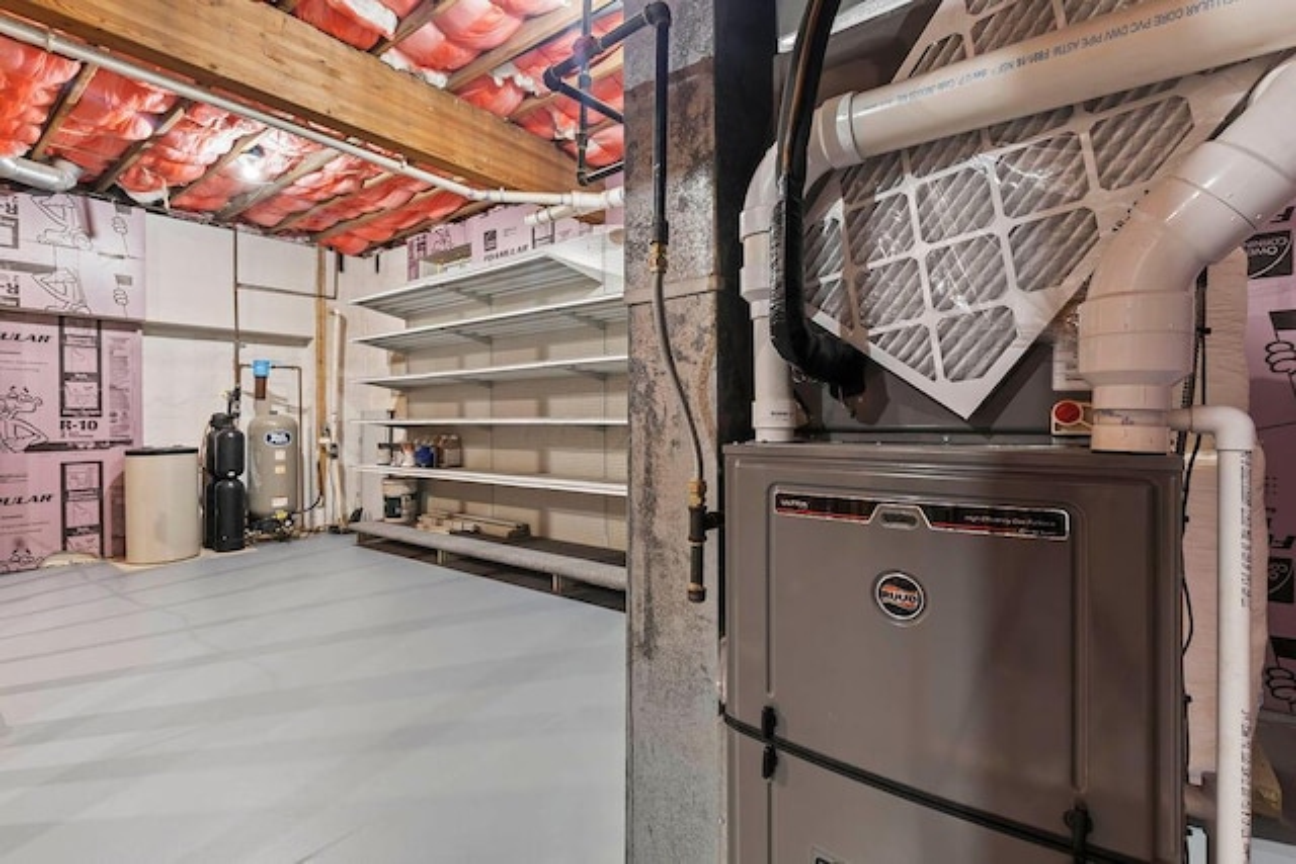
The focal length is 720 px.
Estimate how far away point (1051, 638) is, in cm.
140.1
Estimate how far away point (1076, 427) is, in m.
1.513
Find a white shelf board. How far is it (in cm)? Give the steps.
Position in the image: (499, 421)
Endpoints: (353, 421), (628, 421)
Apparent size = 628 - 353 = 275 px
Actual size: about 163.8 cm
Depth = focal length * actual size / apparent size = 720 * 163.8 / 275 = 428.9 cm
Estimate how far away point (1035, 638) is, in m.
1.408
